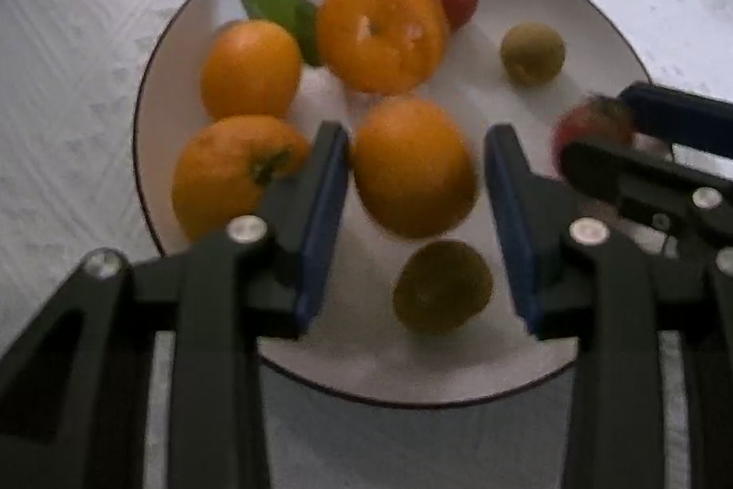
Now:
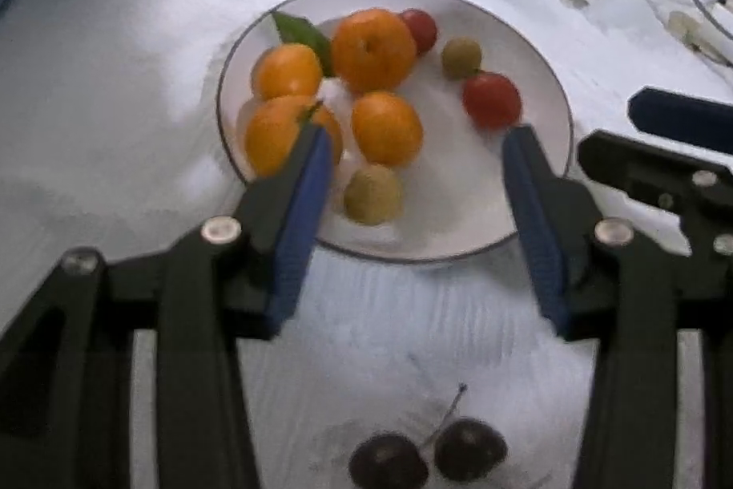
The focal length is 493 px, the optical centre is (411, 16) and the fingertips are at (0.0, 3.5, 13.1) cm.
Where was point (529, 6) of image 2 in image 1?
out of view
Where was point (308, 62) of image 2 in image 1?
[278, 51]
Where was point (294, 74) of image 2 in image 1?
[257, 71]
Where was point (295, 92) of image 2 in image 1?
[259, 98]
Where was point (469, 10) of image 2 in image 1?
out of view
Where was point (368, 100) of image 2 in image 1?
[376, 117]
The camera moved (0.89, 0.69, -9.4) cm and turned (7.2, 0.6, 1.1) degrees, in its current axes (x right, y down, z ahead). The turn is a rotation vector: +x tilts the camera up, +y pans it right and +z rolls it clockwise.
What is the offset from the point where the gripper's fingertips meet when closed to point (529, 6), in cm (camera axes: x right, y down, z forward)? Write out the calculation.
Match in image 1: out of view, so can't triangulate
Depth by eye ≈ 36.3 cm
Right of the camera = (x − centre x) × depth / focal length = (529 − 411) × 36.3 / 493 = 8.7 cm
Down from the camera = (y − centre y) × depth / focal length = (6 − 16) × 36.3 / 493 = -0.7 cm
Offset = (right, down, depth) − fingertips = (8.7, -0.7, 36.3) − (0.0, 3.5, 13.1) = (8.7, -4.2, 23.2) cm
Is that point where the fingertips would close? no
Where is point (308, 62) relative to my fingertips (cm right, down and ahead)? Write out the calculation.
Match in image 1: (278, 51)
Lens distortion: small
Corrected for the turn = (278, 51) rotated by (-7.2, -0.6, -1.1) degrees = (271, 117)
Shift in y = 117 − 62 = 55 px
Pixels from centre = 117 − 16 = 101 px
Depth = (focal length × move down − pixels from centre × move ahead) / shift = (493 × 0.69 − 101 × (-9.4)) / 55 = (340.17 − (-949.4)) / 55 = 1289.57 / 55 = 23.4 cm
Right of the camera = (x − centre x) × depth / focal length = (308 − 411) × 23.4 / 493 = -4.9 cm
Down from the camera = (y − centre y) × depth / focal length = (62 − 16) × 23.4 / 493 = 2.2 cm
Offset = (right, down, depth) − fingertips = (-4.9, 2.2, 23.4) − (0.0, 3.5, 13.1) = (-4.9, -1.3, 10.3) cm
Is that point where the fingertips would close? no
